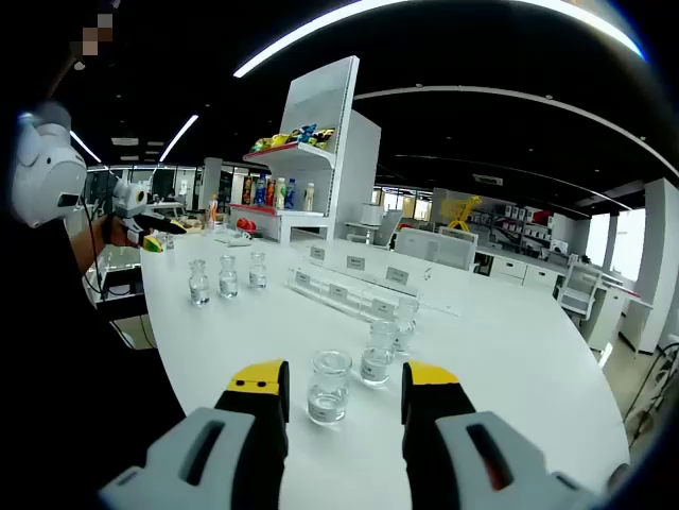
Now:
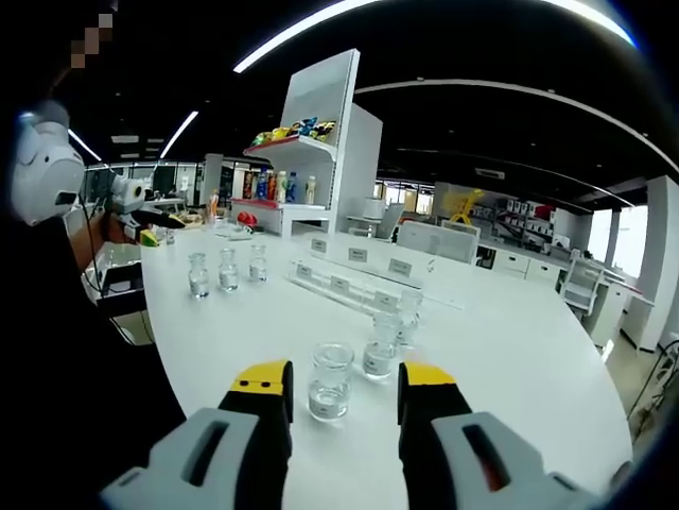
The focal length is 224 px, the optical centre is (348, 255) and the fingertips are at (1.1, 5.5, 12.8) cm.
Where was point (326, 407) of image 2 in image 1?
[324, 411]
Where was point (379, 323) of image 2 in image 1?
[376, 330]
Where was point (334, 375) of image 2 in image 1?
[333, 381]
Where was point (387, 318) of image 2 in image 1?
[384, 325]
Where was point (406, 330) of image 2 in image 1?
[403, 337]
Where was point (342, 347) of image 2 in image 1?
[340, 354]
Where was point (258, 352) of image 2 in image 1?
[258, 357]
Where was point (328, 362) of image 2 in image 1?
[327, 369]
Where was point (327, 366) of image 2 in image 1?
[326, 372]
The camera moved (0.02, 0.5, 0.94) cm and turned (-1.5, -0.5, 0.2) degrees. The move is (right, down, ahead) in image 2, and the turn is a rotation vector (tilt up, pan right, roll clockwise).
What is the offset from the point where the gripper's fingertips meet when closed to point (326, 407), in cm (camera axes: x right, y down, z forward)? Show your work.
Same point in image 1: (324, 411)
Lens distortion: too large to triangulate
Depth: about 18.4 cm
Right of the camera: about -2.2 cm
Down from the camera: about 15.1 cm
Offset = (right, down, depth) - fingertips = (-2.2, 15.1, 18.4) - (1.1, 5.5, 12.8) = (-3.3, 9.6, 5.6) cm
Between the fingers? no
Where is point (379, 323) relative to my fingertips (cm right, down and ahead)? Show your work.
Same point in image 1: (376, 330)
Lens distortion: small
Corrected for the turn = (376, 330) rotated by (1.5, 0.5, -0.2) degrees = (378, 324)
Disparity in x = 378 - 379 = -1 px, too small to triangulate
Depth: about 25.6 cm
Right of the camera: about 3.7 cm
Down from the camera: about 8.1 cm
Offset = (right, down, depth) - fingertips = (3.7, 8.1, 25.6) - (1.1, 5.5, 12.8) = (2.6, 2.6, 12.8) cm
Between the fingers? no
